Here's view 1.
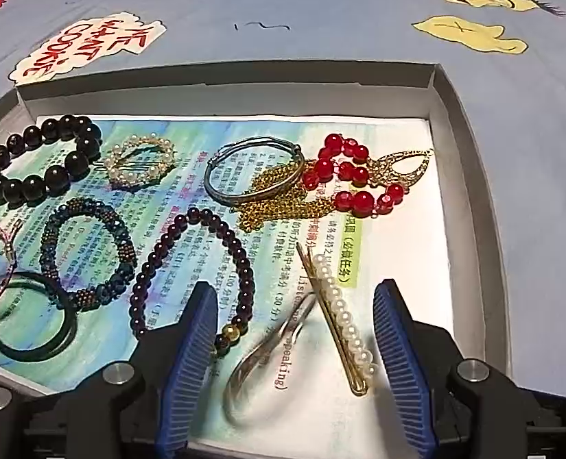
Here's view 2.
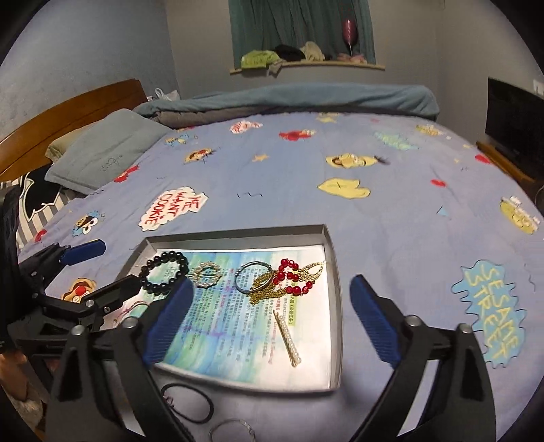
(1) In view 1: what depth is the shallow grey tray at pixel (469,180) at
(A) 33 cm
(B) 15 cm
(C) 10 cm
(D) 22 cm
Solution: (B) 15 cm
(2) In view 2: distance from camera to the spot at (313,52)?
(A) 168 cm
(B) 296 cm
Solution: (A) 168 cm
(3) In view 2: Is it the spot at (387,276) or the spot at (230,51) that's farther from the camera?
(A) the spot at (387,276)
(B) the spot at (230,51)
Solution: (B) the spot at (230,51)
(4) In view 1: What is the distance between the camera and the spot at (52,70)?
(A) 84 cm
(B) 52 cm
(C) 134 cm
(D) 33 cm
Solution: (D) 33 cm
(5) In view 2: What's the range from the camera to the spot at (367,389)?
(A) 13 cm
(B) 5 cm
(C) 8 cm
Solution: (A) 13 cm
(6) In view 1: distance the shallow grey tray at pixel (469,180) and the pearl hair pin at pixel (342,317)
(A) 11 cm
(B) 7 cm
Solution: (B) 7 cm
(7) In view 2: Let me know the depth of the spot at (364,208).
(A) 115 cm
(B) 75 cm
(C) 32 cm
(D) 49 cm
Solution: (C) 32 cm
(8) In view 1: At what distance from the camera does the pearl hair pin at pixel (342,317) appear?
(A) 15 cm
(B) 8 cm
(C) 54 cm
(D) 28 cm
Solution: (A) 15 cm
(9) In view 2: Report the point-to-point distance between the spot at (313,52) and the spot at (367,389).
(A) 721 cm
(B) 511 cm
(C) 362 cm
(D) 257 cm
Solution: (D) 257 cm
